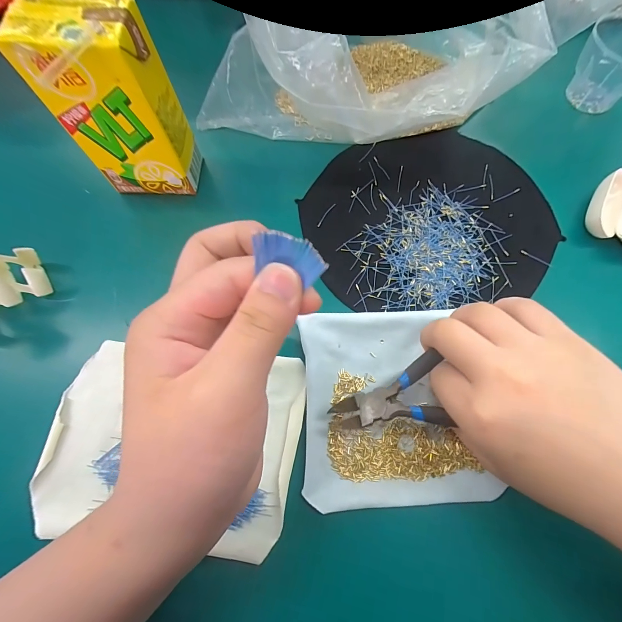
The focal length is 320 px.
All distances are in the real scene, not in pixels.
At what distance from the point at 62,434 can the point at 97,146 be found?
0.195 meters

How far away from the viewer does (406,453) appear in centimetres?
19.5

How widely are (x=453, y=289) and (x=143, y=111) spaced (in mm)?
234

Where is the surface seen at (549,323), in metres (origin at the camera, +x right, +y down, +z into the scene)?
(0.122, 0.007, 0.158)

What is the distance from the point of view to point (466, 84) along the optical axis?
229 mm

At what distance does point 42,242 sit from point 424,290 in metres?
0.408

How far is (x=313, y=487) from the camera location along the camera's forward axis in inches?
7.42

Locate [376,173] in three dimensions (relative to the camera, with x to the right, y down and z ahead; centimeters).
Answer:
(5.7, -11.5, 27.5)

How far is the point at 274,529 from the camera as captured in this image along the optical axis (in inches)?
7.15

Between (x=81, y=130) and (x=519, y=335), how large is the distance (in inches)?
11.57

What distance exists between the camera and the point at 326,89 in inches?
8.61

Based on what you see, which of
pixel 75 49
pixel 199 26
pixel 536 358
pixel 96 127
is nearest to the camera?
pixel 536 358

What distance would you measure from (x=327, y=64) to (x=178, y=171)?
0.128 meters

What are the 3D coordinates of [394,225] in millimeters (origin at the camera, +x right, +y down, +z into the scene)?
(67, -67, 256)

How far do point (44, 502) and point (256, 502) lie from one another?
127mm

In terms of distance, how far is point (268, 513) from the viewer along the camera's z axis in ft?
0.615

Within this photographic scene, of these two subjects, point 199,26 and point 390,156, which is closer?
point 390,156

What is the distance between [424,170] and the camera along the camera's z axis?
0.273 metres

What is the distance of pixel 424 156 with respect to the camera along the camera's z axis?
0.913ft

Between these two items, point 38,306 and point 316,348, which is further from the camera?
point 38,306

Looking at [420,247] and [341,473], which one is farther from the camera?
[420,247]

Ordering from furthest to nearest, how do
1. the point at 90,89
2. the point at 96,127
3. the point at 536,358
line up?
the point at 96,127 > the point at 90,89 > the point at 536,358

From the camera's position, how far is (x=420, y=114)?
22.8cm
